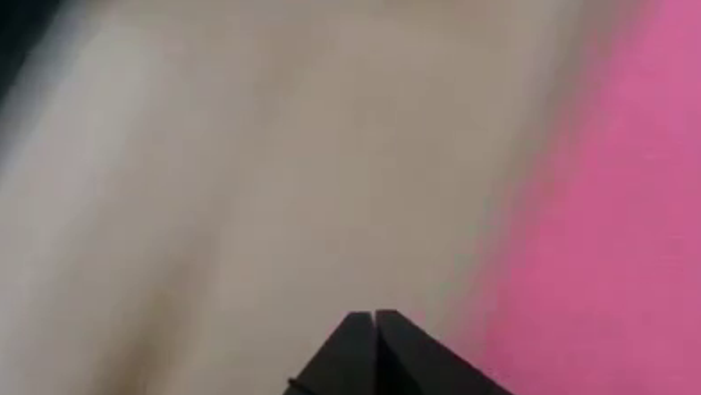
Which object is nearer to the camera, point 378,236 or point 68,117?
point 378,236

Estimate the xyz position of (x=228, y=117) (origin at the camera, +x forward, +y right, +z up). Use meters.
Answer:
(0.165, -0.035, 0.023)

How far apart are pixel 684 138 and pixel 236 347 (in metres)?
0.112

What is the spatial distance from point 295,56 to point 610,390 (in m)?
0.117

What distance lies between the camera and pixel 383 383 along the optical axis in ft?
0.280

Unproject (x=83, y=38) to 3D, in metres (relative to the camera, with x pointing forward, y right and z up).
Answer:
(0.195, -0.091, 0.054)

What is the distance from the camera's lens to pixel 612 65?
14.7 cm

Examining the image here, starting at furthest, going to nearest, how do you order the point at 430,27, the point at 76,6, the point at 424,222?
the point at 76,6 → the point at 430,27 → the point at 424,222

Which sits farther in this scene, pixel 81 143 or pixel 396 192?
pixel 81 143

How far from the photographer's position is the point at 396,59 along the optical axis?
0.162 m

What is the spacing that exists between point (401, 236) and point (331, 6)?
7.9 cm

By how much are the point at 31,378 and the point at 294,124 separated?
0.095 metres

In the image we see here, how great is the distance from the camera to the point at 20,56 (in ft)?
0.647

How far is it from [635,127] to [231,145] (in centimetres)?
10.1

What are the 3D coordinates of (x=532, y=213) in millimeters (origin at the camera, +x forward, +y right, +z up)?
(134, 41, -4)

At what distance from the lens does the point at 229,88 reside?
0.557 feet

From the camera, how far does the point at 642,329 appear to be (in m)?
0.118

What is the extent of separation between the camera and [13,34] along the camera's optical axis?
0.668 ft

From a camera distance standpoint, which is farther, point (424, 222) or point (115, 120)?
point (115, 120)

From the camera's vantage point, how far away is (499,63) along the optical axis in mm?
154

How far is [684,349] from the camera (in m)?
0.114

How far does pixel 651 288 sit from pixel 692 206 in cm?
2.1

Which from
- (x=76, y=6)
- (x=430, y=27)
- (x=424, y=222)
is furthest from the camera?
(x=76, y=6)
